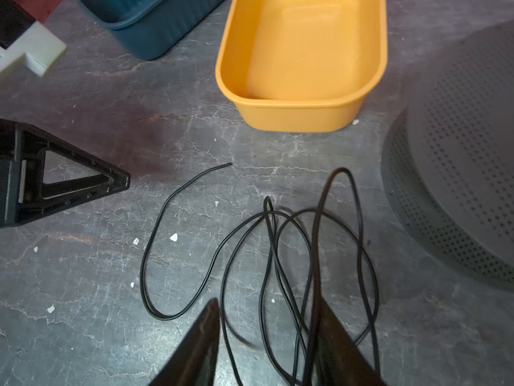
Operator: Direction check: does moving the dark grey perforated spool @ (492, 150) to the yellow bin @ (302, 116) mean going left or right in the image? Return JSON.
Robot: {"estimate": "left"}
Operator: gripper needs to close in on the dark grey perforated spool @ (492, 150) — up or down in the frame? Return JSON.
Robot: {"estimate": "up"}
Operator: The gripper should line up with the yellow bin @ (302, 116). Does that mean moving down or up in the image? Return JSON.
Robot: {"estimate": "up"}
